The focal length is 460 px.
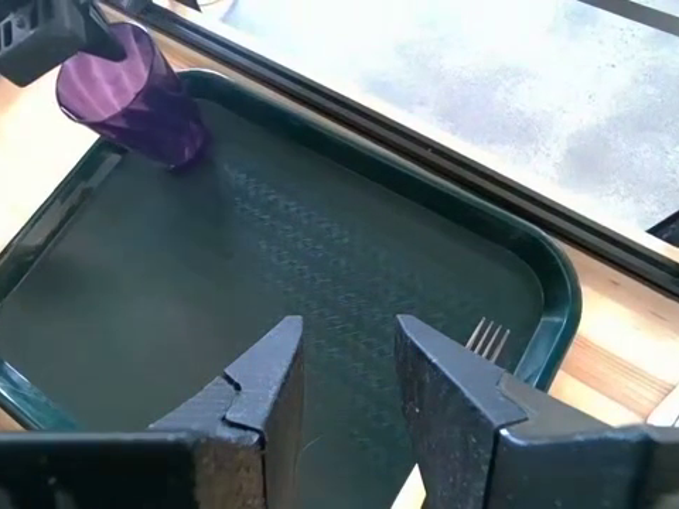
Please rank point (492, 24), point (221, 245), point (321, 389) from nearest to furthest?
point (321, 389) → point (221, 245) → point (492, 24)

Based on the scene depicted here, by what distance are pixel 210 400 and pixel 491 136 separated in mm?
1474

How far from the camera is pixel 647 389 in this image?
35.7 centimetres

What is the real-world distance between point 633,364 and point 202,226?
14.62 inches

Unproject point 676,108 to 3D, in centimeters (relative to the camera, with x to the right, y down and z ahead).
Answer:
(98.4, -42.9, 140.2)

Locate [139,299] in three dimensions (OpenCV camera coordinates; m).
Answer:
(-0.179, 0.040, 0.399)

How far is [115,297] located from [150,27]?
12.41 inches

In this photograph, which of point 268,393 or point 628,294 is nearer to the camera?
point 268,393

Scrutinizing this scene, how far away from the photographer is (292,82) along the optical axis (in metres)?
0.456

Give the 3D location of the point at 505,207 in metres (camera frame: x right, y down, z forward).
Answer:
(0.142, -0.041, 0.406)

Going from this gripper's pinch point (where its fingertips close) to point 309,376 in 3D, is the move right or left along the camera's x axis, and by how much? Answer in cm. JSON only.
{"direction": "left", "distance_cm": 2.9}

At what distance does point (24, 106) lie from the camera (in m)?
0.481

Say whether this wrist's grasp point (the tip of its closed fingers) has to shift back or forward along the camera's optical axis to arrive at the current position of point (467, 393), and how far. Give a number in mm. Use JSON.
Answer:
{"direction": "back", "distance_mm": 39}

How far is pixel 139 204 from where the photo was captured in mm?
431

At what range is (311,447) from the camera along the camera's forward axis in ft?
1.156

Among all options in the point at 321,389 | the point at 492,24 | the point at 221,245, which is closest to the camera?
the point at 321,389

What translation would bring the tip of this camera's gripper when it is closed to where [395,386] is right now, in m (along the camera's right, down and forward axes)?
(0.040, 0.085, 0.255)

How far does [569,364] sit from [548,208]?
127 mm

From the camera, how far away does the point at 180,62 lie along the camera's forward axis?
1.599 ft

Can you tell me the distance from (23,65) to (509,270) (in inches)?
14.93

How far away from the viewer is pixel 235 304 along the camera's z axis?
39.3cm

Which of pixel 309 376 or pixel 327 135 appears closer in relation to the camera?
pixel 309 376

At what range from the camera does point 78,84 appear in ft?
1.130

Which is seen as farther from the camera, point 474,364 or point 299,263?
point 299,263

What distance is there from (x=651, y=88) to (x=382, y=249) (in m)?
1.451

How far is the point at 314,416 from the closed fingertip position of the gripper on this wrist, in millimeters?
274

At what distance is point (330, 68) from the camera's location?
1.537m
